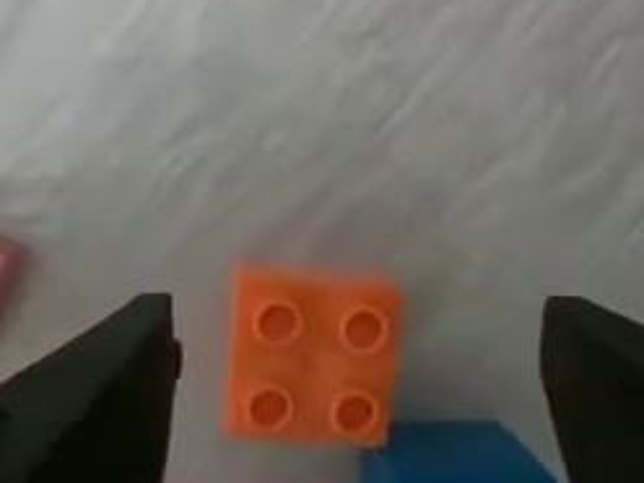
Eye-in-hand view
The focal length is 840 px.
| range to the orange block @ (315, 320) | 15.8 centimeters |
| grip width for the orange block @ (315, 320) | 3.1 centimeters |
